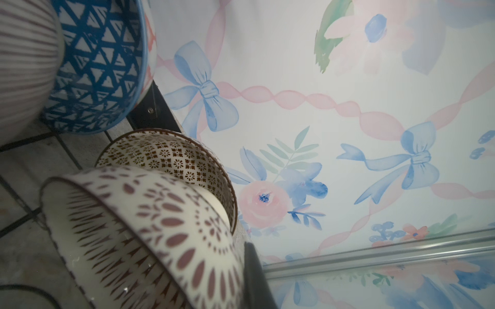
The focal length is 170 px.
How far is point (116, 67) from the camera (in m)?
0.149
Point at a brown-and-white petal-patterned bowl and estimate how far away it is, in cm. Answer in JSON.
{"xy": [162, 149], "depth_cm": 16.7}
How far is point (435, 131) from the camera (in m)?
0.301
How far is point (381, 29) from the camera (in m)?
0.241
